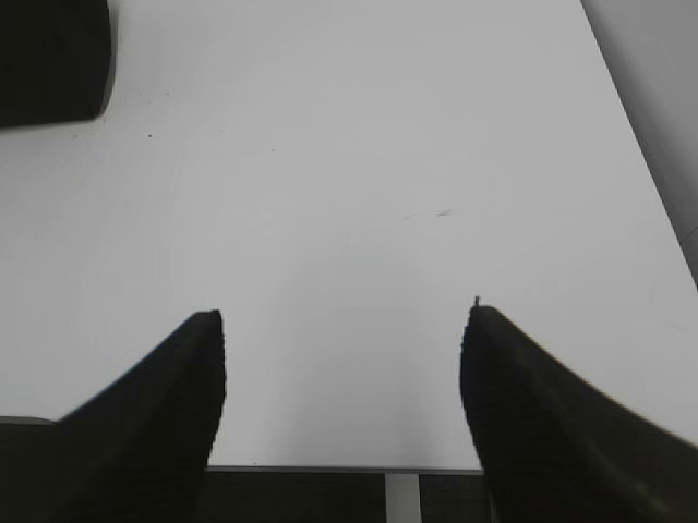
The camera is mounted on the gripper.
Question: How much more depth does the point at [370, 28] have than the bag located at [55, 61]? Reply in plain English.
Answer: Close to 0.121m.

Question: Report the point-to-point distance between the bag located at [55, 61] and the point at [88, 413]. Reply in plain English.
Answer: They're about 0.371m apart.

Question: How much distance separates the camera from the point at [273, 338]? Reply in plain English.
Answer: Its depth is about 0.325m.

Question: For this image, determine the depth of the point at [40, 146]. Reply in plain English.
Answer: I'd say 0.399m.

